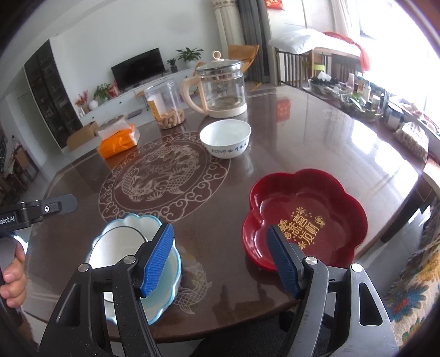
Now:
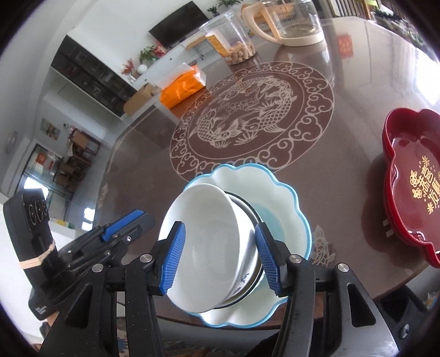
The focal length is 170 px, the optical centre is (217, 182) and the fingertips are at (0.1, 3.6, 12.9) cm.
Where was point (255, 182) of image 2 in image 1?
[150, 228]
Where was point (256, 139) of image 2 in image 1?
[162, 197]
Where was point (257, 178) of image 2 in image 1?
[152, 225]
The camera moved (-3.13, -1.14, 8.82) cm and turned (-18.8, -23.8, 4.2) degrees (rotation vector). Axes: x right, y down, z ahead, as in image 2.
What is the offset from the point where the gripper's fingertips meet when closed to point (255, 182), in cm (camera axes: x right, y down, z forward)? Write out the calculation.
Same point in image 1: (150, 228)
Lens distortion: too large to triangulate
Depth: about 17.6 cm
Right of the camera = (x - centre x) * depth / focal length = (255 - 217) * 17.6 / 170 = 3.9 cm
Down from the camera = (y - centre y) * depth / focal length = (182 - 182) * 17.6 / 170 = 0.0 cm
From the fingertips = (right, down, depth) - fingertips = (3.9, 0.0, 17.6) - (0.1, 3.6, 12.9) = (3.8, -3.6, 4.7) cm
Between the fingers? no
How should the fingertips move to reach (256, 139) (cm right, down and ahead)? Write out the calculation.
Same point in image 1: (162, 197)
Lens distortion: too large to triangulate
Depth: about 25.4 cm
Right of the camera: about 6.1 cm
Down from the camera: about -6.7 cm
From the fingertips = (right, down, depth) - fingertips = (6.1, -6.7, 25.4) - (0.1, 3.6, 12.9) = (6.0, -10.3, 12.5) cm
Between the fingers? no
